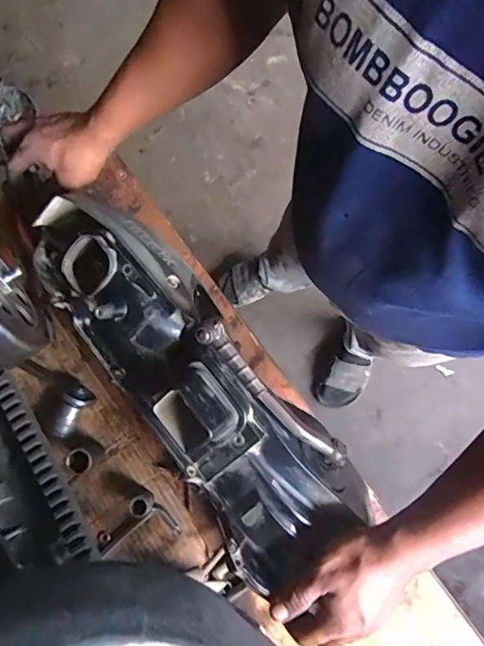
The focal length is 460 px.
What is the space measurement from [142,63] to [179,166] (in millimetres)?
896

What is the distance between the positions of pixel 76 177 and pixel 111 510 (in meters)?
0.399

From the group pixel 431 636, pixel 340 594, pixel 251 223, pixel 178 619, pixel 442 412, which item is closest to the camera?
pixel 178 619

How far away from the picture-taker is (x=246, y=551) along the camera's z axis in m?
0.417

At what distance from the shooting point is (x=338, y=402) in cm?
119.9

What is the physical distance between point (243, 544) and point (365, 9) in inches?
15.71

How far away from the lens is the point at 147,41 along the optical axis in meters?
0.444

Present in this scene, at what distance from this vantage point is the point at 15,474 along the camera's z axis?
37.7 centimetres

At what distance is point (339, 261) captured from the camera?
36.3 cm

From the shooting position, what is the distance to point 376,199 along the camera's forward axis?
0.290 meters

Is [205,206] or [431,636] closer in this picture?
[431,636]

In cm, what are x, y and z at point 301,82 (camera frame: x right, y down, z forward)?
(17.3, -69.6, 133.1)

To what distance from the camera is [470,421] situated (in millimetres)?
1234

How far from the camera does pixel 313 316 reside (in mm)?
1318

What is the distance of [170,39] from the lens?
0.438 m

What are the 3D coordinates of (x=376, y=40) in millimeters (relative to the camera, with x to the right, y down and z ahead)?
(62, -131, 213)

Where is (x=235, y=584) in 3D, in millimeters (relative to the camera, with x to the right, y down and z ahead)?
(-8, 311, 546)

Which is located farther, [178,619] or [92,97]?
[92,97]

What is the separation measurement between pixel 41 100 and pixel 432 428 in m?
1.565

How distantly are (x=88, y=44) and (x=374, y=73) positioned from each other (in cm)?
159.3

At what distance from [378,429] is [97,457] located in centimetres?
88.0

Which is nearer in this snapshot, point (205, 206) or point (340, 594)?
point (340, 594)

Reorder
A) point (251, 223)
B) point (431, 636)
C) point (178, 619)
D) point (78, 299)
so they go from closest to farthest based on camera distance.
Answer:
point (178, 619) < point (78, 299) < point (431, 636) < point (251, 223)
